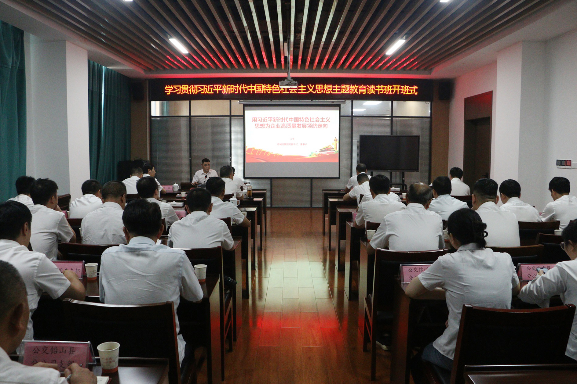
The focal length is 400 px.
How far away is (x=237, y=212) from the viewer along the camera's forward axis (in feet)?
12.0

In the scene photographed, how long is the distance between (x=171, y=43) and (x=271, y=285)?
402 centimetres

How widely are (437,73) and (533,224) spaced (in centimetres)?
559

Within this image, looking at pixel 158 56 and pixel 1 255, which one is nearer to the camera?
pixel 1 255

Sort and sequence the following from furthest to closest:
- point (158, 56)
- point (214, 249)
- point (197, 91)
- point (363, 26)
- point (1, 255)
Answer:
point (197, 91) → point (158, 56) → point (363, 26) → point (214, 249) → point (1, 255)

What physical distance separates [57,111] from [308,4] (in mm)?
3790

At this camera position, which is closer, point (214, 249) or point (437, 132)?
point (214, 249)

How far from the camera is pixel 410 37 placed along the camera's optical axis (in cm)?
564

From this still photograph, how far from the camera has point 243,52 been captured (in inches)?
271

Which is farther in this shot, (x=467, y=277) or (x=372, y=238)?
(x=372, y=238)

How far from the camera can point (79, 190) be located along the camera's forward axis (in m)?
6.06

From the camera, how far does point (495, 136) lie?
21.1 ft

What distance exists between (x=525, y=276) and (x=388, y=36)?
14.3 ft

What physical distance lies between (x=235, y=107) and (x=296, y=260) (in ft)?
16.1

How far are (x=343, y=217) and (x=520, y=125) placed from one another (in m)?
3.08

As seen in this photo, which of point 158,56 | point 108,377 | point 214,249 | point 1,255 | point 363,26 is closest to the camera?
point 108,377

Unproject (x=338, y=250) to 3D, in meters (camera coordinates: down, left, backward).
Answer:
(0.68, -0.58, -4.67)

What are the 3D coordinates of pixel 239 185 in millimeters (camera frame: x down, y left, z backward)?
(-89, 714, -5879)

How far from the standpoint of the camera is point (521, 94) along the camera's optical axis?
5.69 m

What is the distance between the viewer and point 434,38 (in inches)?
229

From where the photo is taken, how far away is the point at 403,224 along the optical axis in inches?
103

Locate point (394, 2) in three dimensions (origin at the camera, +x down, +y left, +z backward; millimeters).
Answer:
(-2113, -1179, -4504)

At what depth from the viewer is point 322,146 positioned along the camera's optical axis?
8.88m
